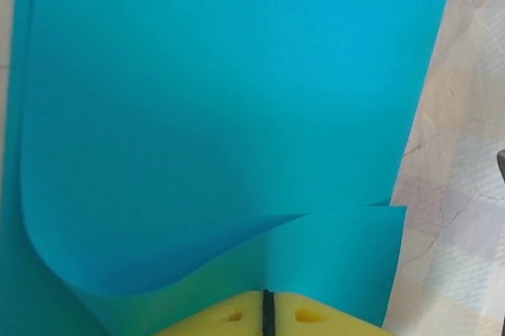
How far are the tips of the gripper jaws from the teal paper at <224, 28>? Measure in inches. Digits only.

2.3

